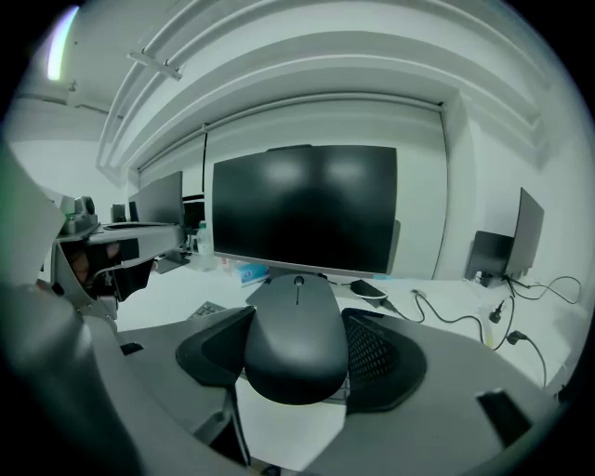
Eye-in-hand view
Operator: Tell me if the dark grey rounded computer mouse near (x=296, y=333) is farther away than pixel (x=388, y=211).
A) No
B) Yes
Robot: A)
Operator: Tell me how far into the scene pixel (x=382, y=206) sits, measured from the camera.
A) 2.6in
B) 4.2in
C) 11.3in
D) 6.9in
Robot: C)
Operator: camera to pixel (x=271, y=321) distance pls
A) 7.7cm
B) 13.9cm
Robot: A)
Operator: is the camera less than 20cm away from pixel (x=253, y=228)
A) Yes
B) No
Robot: B)
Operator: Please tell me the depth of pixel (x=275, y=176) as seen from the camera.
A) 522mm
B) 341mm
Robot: B)
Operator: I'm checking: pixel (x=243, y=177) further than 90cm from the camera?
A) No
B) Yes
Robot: A)
